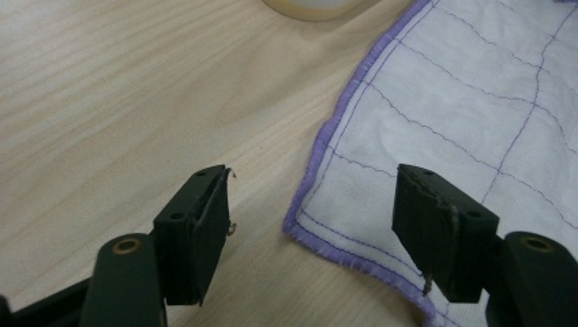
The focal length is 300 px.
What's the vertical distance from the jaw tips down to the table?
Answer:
20 mm
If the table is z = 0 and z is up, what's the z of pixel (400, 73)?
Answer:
0 mm
